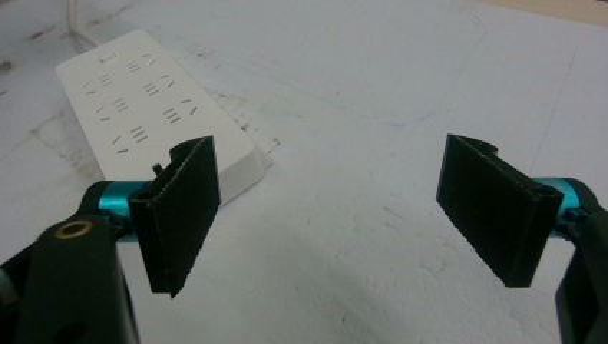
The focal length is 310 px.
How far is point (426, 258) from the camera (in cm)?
17.0
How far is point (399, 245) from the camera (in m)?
0.176
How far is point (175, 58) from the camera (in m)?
0.318
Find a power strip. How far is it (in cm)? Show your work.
Location: (144, 108)
Opposite edges: (104, 174), (198, 85)
Apparent span = √((198 − 104)² + (174 − 85)²) = 129 px
Real span ≈ 9.1 cm
Depth = focal length × real span ÷ apparent span = 310 × 9.1 ÷ 129 = 21.9 cm
